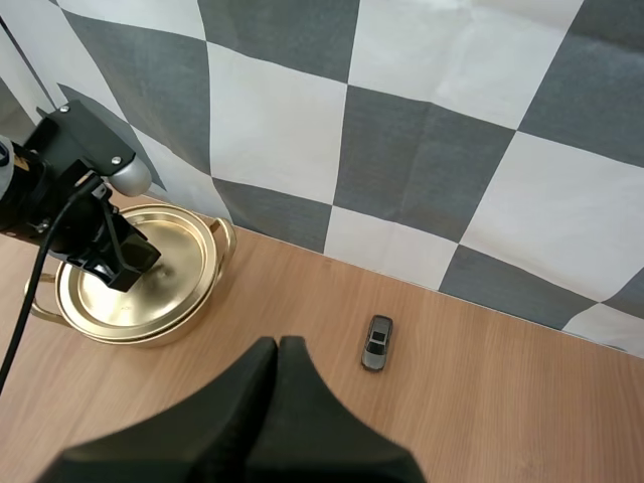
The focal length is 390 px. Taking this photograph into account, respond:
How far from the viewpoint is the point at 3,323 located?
46.1 cm

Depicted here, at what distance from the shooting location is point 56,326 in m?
0.461

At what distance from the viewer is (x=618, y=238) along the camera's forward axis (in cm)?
35.8

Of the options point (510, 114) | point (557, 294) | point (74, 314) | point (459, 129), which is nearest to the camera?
point (510, 114)

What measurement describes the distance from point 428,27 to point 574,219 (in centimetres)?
22.1

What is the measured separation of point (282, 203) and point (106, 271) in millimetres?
233

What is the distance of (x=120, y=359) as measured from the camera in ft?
1.450

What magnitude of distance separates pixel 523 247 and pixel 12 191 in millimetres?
453

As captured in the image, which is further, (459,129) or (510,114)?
(459,129)

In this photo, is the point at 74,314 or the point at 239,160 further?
the point at 239,160

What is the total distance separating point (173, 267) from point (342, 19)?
0.303 metres

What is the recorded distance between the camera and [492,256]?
0.441 metres

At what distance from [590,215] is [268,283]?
358 millimetres

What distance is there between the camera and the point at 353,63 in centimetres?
35.1

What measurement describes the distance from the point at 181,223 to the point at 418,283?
1.006ft

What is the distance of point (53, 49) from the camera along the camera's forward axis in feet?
1.665

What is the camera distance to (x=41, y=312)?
0.386 m

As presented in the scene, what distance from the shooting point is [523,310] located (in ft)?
1.579

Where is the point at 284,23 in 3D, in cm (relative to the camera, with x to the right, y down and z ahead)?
(-3.6, -20.0, 34.8)

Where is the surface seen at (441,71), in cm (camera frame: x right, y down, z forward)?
(10.0, -14.8, 33.0)

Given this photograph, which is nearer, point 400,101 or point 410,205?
point 400,101

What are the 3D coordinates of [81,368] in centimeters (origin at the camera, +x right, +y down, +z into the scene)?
(-27.4, 13.9, 43.5)

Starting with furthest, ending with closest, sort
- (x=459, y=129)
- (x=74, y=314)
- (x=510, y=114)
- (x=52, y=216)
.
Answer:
(x=74, y=314) → (x=459, y=129) → (x=510, y=114) → (x=52, y=216)
